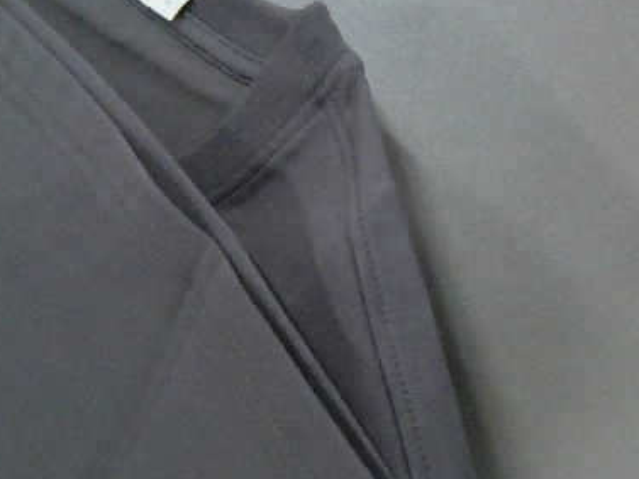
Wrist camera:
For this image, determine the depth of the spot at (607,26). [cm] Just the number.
22.4

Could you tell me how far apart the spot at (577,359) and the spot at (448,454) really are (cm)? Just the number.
4.9

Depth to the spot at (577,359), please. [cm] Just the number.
21.7

